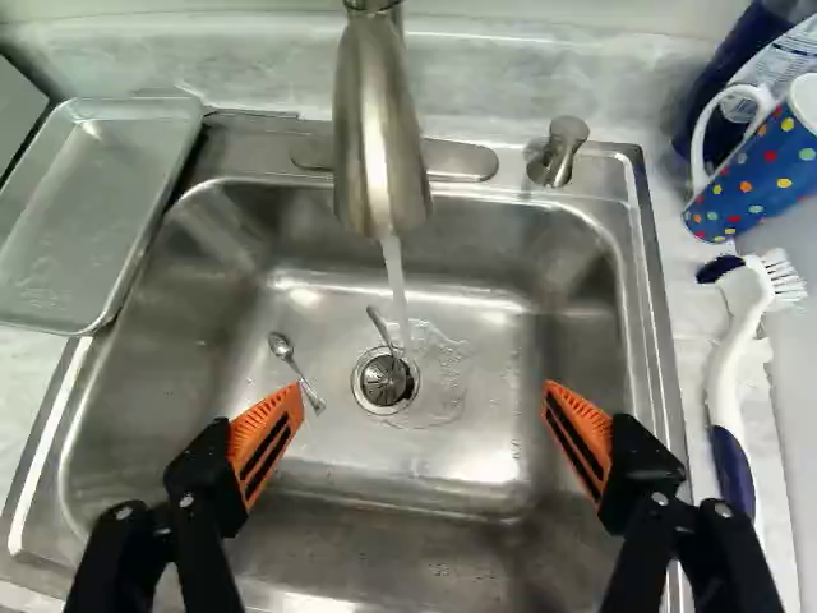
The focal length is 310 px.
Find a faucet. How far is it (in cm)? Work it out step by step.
Pixel: (381, 142)
Endpoints: (333, 119), (416, 119)
Span in pixels = 416 - 333 = 83 px
Real span ≈ 4.1 cm
Distance = focal length · real span / span in pixels = 310 · 4.1 / 83 = 15.3 cm
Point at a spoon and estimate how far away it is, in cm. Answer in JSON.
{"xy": [284, 349], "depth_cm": 52.3}
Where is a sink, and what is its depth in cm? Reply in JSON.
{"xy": [409, 543], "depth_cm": 35.7}
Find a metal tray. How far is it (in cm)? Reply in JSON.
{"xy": [89, 211], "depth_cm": 37.1}
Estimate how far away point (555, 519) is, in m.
0.377
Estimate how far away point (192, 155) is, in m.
0.395
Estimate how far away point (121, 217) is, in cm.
36.5
